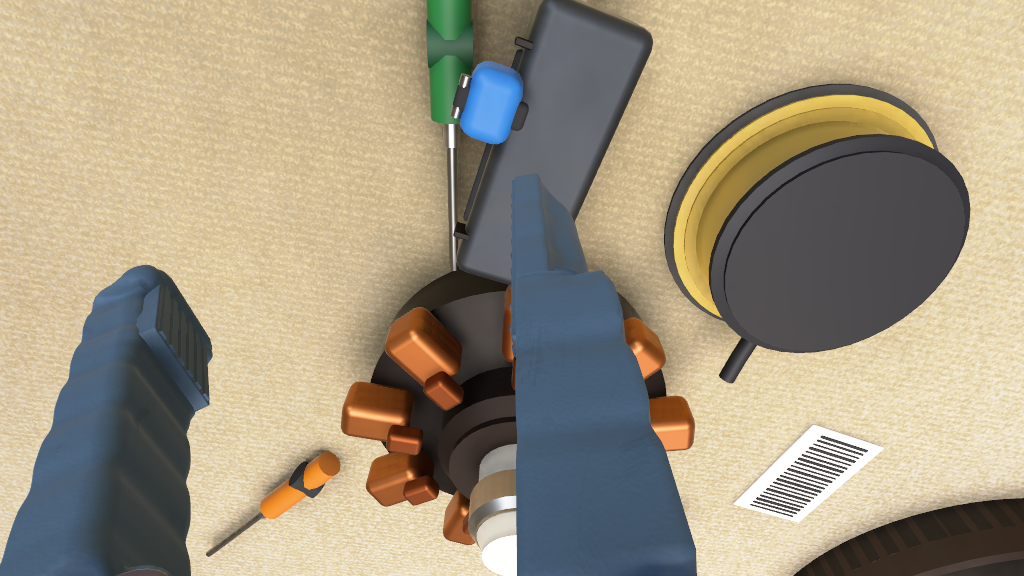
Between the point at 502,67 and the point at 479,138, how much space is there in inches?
1.38

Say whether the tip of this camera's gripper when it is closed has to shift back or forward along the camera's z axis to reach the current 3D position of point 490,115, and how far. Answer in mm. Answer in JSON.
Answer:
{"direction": "forward", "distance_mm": 59}

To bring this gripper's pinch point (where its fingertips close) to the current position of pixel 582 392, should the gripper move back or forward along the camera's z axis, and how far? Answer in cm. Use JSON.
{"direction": "back", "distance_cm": 10.5}

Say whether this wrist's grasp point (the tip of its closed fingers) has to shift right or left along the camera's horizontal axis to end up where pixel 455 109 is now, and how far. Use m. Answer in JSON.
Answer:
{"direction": "left", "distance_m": 0.030}

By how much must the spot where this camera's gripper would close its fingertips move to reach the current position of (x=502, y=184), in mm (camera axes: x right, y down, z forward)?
(-8, -33, 98)

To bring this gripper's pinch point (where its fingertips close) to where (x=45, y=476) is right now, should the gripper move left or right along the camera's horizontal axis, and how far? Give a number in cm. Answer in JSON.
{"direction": "left", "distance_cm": 9.2}

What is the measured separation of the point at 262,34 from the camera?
1.046 feet

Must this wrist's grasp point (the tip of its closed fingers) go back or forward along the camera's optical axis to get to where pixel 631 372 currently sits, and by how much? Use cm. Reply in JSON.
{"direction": "back", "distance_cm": 10.4}

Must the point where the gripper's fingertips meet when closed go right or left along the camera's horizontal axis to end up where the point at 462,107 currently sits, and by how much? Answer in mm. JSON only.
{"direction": "left", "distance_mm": 26}

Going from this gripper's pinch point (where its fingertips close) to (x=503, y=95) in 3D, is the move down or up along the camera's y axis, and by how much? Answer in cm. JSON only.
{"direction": "up", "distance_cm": 6.6}

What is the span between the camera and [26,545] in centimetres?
8.7

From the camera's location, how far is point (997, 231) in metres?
0.39

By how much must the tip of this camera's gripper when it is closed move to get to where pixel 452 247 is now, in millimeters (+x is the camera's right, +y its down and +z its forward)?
(-45, -5, 186)

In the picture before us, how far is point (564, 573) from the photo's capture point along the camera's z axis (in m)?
0.06

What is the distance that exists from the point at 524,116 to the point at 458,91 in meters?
0.03

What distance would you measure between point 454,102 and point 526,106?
3.5cm

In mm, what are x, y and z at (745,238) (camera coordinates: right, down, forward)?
(143, -30, 322)

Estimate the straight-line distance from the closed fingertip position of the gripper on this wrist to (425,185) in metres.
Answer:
0.20

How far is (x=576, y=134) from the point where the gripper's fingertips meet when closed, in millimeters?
106

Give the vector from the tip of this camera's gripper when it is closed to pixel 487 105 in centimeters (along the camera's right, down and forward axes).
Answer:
(-1.4, -6.2, 5.6)
